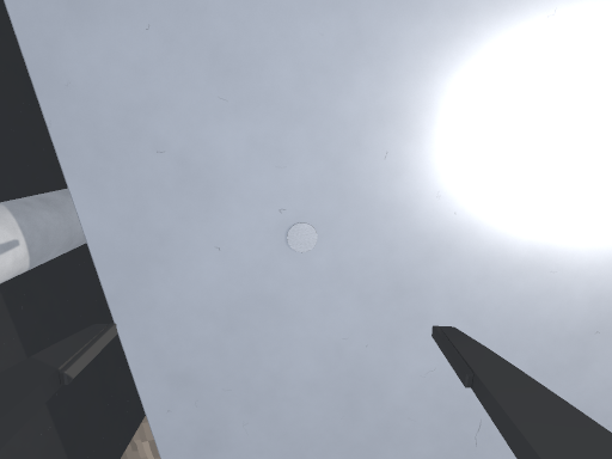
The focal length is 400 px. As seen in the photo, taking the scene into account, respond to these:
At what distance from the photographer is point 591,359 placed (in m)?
0.360

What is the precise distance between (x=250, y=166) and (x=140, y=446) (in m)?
1.111

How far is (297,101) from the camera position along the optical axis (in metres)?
0.311

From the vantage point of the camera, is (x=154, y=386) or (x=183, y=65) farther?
(x=154, y=386)

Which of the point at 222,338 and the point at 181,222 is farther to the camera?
the point at 222,338

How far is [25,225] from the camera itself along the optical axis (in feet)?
1.527

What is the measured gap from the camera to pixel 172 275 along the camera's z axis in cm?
34.3

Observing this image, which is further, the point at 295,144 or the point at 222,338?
the point at 222,338

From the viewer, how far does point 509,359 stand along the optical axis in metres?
0.361

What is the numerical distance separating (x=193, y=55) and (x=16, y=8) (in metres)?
0.134

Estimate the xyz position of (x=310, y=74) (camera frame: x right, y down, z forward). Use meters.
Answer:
(0.003, -0.120, 0.307)

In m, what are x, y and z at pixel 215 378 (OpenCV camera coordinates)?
(-0.083, 0.137, 0.366)

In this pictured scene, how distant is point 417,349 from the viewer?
14.12 inches

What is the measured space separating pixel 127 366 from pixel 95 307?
0.586ft

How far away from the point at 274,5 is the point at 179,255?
211mm

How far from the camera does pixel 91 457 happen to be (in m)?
0.768

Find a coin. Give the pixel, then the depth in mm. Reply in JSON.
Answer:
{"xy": [301, 237], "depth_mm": 333}

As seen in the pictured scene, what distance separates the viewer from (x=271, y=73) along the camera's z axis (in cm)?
30.7
